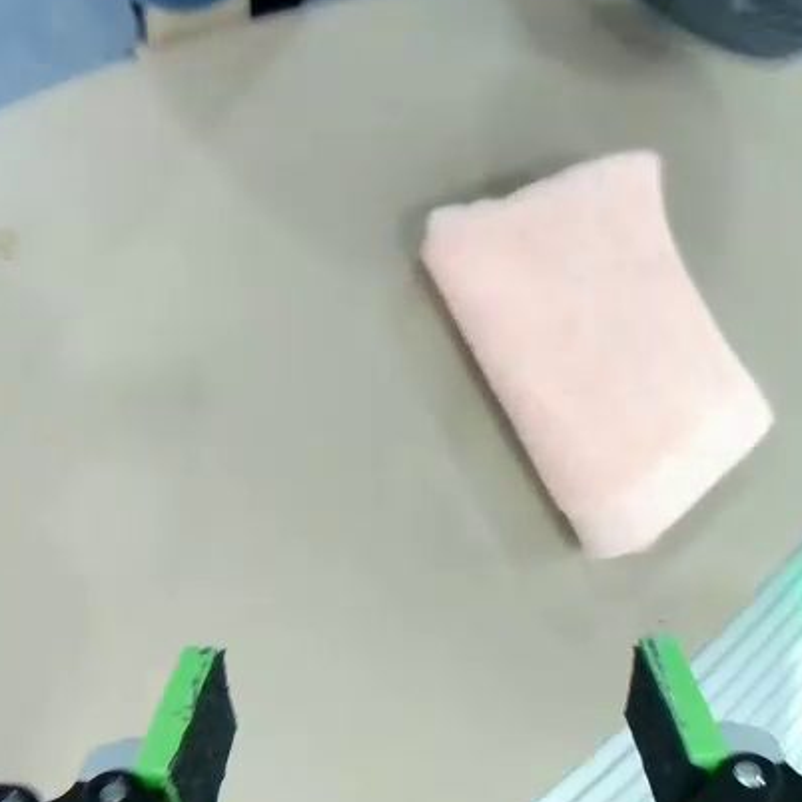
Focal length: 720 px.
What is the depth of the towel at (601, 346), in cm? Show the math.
Actual size ≈ 24.6 cm
Edge pixels: (530, 186), (679, 520)
Size in the image = √((679 − 530)² + (520 − 186)²) = 366 px
Depth = focal length × actual size ÷ size in the image = 720 × 24.6 ÷ 366 = 48.4 cm
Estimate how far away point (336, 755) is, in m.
0.42
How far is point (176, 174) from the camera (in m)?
0.43
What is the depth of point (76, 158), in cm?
40.6
